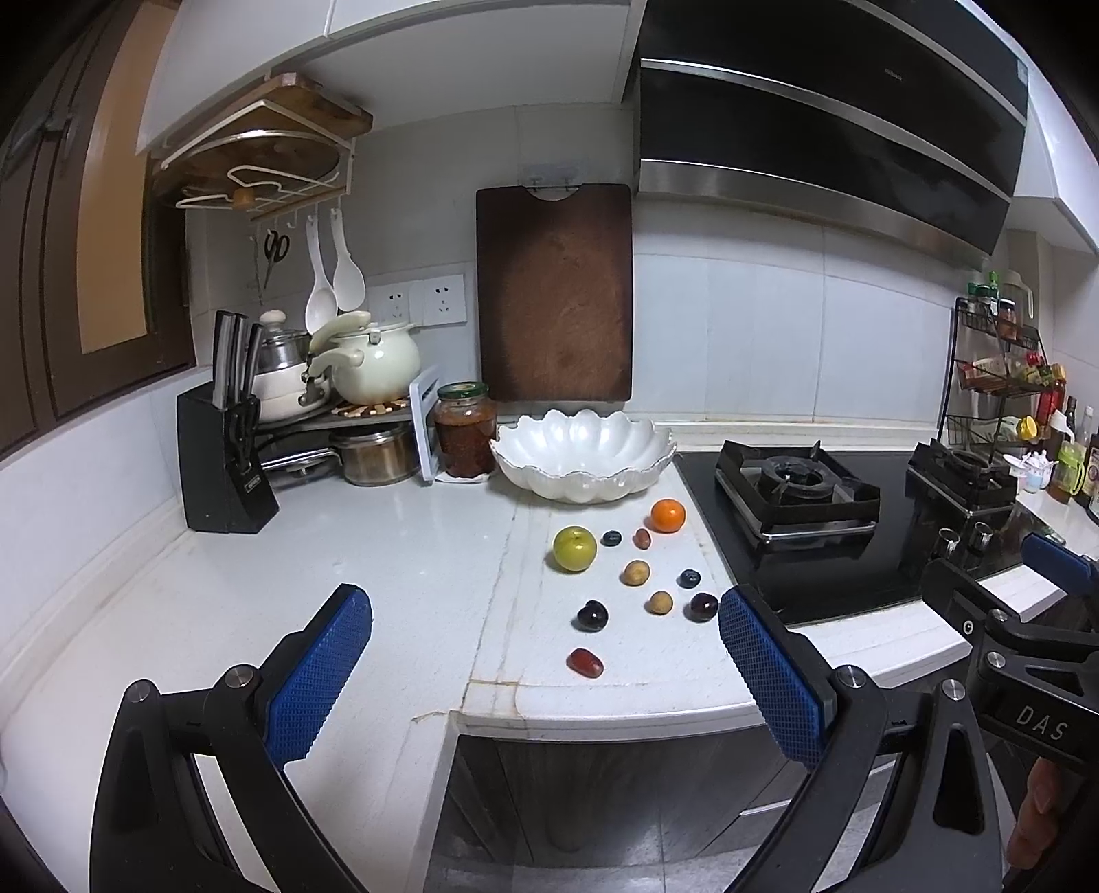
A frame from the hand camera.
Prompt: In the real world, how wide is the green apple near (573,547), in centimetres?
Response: 4.8 cm

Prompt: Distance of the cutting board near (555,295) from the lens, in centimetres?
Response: 68.3 cm

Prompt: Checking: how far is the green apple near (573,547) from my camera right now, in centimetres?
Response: 43.8 cm

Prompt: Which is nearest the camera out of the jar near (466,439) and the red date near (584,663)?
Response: the red date

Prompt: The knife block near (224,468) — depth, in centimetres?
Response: 48.6 cm

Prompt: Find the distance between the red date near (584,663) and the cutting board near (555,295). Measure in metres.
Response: 0.582 m

